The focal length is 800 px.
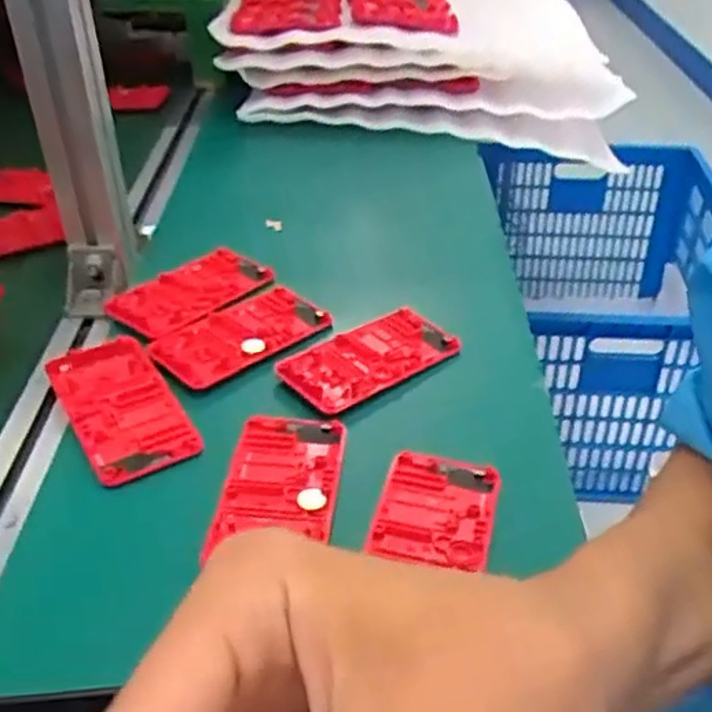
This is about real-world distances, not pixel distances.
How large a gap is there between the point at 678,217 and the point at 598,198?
0.580 ft

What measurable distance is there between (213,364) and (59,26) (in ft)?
0.739

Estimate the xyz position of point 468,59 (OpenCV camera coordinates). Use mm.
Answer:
(123, -325, 882)

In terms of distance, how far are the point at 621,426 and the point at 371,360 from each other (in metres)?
0.915

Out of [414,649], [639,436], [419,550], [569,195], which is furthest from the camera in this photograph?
[569,195]

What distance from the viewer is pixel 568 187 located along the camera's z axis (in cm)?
177.7

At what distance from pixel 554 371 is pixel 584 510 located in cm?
30.2

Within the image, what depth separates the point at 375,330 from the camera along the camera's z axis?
56.4 cm

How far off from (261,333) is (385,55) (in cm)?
44.1

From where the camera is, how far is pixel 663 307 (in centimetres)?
173.2

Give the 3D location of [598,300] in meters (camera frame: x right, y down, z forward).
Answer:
(0.581, -0.133, 1.917)

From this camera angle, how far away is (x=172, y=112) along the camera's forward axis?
94.6cm

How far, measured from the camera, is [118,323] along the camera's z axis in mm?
561

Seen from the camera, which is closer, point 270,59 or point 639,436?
point 270,59

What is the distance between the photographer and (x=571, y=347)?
4.040 feet

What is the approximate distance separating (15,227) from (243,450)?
0.359m

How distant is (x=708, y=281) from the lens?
0.301 meters

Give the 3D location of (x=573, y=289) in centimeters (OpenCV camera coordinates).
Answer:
(51.9, -15.9, 191.0)

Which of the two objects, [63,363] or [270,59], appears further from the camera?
[270,59]

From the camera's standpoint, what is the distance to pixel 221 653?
0.162 metres

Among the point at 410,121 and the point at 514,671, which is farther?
the point at 410,121

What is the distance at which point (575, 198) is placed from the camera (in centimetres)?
178.5

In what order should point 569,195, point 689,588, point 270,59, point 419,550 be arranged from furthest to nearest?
point 569,195
point 270,59
point 419,550
point 689,588
